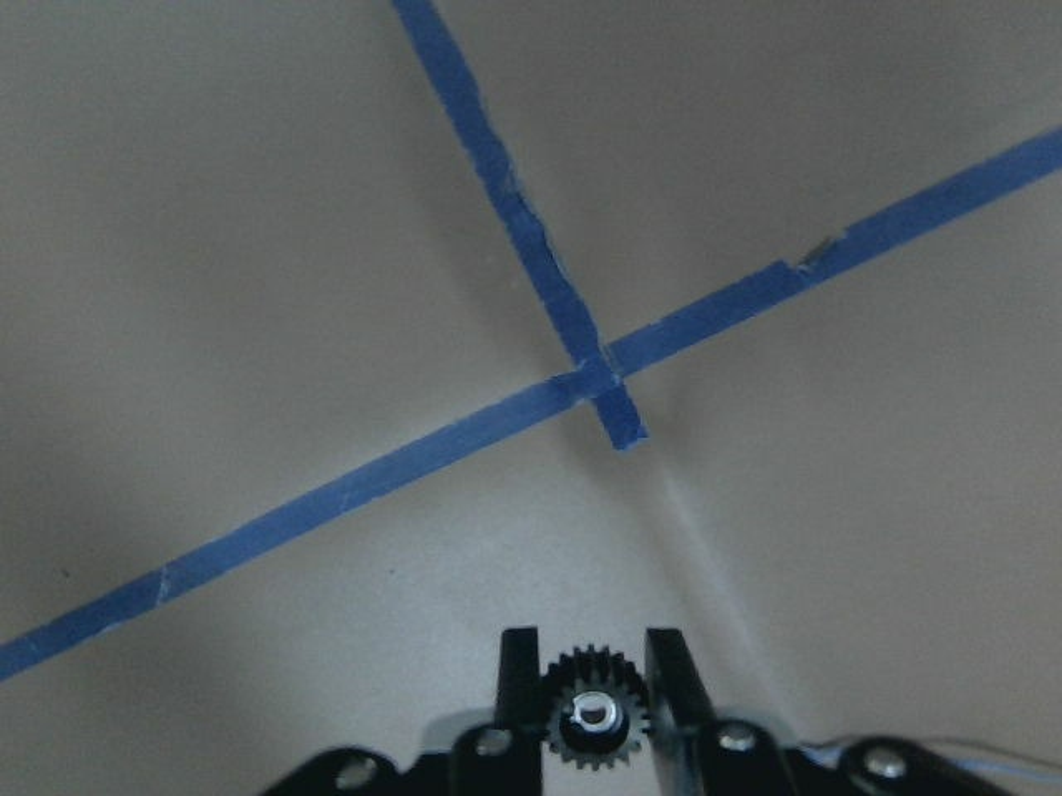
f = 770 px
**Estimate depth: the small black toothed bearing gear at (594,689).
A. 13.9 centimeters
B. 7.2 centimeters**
A

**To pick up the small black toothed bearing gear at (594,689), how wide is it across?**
1.6 centimeters

